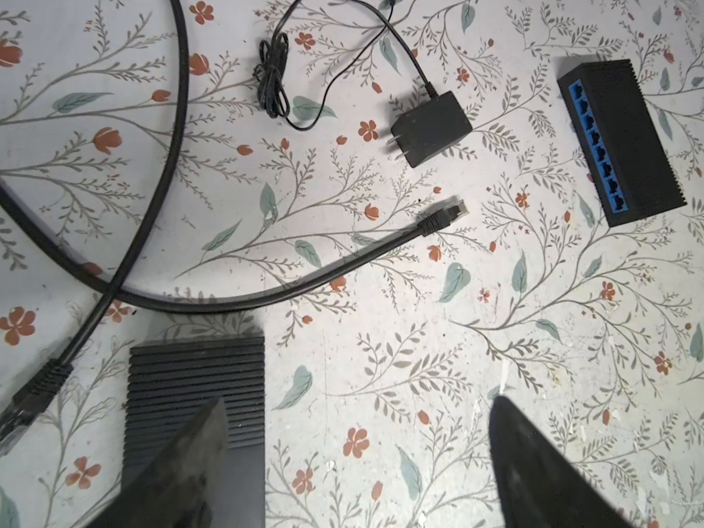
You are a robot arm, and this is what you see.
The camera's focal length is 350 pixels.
> Hey, quick one: which is bigger in the real world, the long ribbed black box at [634, 180] or the plug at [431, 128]?
(A) the plug
(B) the long ribbed black box
(B) the long ribbed black box
> relative to the plug, is the long ribbed black box at [634, 180] left or right in the picture?
(A) right
(B) left
(A) right
